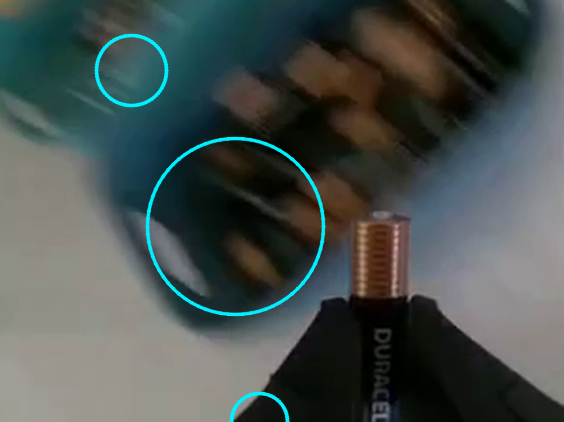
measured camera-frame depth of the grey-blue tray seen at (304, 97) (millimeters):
246
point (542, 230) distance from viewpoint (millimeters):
220
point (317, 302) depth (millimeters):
241
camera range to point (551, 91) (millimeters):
227
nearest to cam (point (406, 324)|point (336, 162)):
point (406, 324)
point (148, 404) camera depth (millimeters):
278
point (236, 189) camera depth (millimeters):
259
